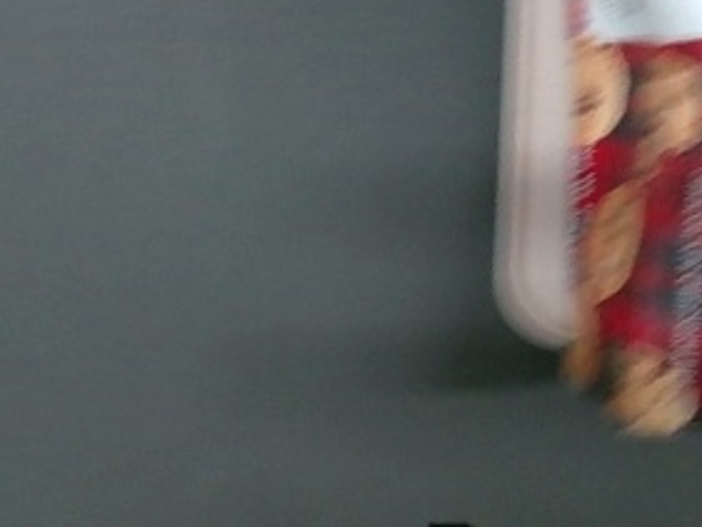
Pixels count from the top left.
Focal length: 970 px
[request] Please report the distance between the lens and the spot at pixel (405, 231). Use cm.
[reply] 45.6 cm
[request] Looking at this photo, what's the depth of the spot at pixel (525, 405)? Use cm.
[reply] 47.7 cm
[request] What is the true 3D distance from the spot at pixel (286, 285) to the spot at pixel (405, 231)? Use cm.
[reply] 6.2 cm
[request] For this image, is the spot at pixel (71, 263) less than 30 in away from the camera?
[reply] yes
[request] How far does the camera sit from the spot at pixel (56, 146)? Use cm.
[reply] 44.3 cm
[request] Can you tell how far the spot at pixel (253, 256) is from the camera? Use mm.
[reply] 458 mm
